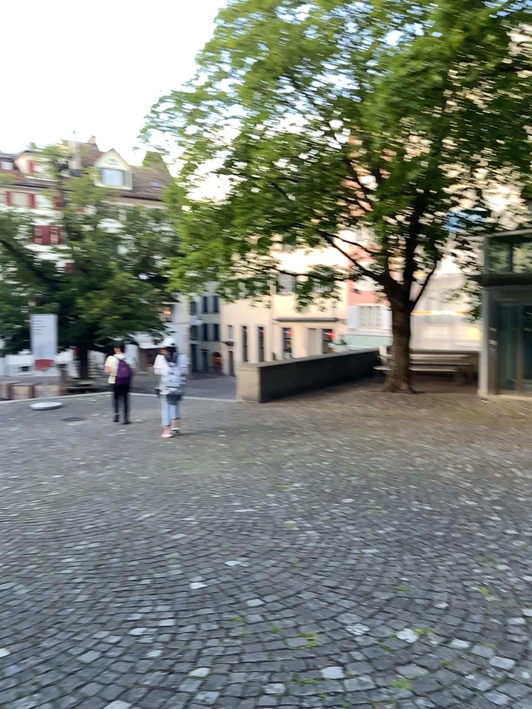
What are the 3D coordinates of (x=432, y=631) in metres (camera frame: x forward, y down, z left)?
(2.63, 1.26, -0.74)

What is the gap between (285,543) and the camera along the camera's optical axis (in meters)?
3.94

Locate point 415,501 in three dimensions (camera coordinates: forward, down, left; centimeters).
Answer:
(474, 124, -120)

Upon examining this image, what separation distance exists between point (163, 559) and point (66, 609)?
0.76 meters

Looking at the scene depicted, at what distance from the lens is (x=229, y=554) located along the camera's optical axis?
12.4ft

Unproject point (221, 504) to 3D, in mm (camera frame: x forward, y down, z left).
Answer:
(4969, 1318, 362)

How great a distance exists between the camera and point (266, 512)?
4.68 m

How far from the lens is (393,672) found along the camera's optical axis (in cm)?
234

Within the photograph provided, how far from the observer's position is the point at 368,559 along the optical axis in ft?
11.7

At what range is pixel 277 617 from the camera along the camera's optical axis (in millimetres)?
2844

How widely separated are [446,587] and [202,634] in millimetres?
1288

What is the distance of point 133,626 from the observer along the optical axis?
2.84m

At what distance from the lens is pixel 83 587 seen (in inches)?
132

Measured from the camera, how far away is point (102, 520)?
15.2 ft
